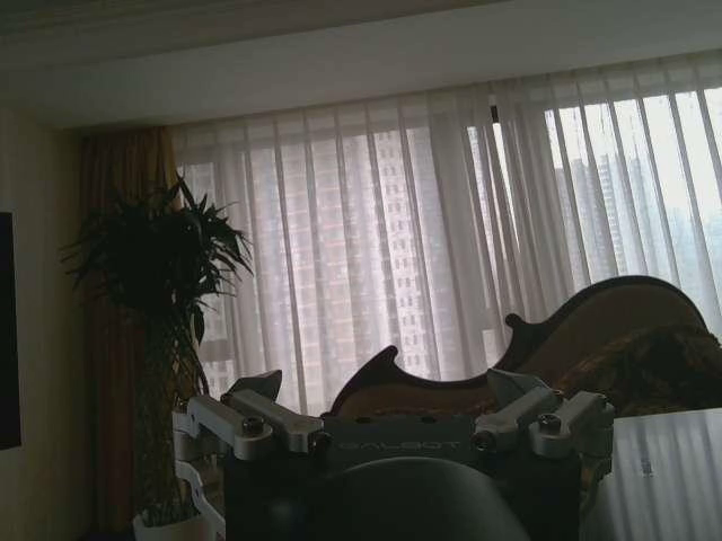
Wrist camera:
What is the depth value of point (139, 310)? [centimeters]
183.7

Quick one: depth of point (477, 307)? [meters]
2.552

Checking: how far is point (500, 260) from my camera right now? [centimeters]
257.9

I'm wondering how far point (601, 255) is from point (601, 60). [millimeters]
1086

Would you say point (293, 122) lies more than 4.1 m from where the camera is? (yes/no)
no

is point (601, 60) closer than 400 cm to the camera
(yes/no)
yes

